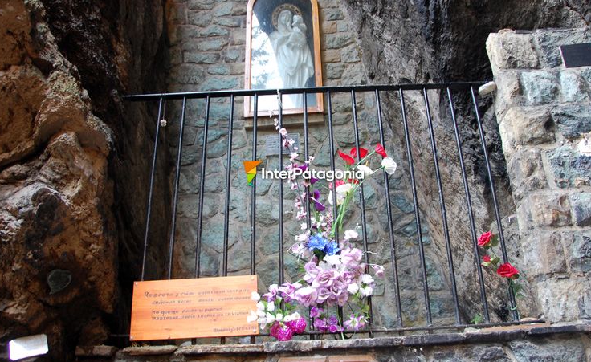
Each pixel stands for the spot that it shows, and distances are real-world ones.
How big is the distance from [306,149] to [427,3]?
1.08 m

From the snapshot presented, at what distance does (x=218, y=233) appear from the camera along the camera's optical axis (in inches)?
141

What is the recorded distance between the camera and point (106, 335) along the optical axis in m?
2.14

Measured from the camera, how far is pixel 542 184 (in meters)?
2.16

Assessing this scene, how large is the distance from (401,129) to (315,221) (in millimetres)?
1497

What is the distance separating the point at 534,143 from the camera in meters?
2.24

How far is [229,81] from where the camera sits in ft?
13.3

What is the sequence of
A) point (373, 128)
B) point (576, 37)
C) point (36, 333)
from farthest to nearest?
point (373, 128) → point (576, 37) → point (36, 333)

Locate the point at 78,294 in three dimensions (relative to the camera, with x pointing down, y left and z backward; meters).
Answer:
(0.46, 0.87, -2.11)

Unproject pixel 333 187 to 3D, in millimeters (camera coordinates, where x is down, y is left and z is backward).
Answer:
(28, -170, -2301)

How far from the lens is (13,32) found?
2.07 m

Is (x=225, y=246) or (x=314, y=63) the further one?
(x=314, y=63)

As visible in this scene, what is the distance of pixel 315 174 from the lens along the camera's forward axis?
2.64 m

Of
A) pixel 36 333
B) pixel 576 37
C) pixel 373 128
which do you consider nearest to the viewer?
pixel 36 333

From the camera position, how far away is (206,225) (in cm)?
363

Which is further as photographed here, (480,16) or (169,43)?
(169,43)

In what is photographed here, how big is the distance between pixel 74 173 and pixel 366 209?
2.06 m

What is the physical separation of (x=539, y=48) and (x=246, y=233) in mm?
2130

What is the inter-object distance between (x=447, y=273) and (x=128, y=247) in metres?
2.00

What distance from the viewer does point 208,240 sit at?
3.59m

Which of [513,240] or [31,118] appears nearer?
[31,118]

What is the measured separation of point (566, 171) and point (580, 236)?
0.29 meters

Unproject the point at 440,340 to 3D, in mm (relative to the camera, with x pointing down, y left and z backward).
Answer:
(595, -540, -1929)
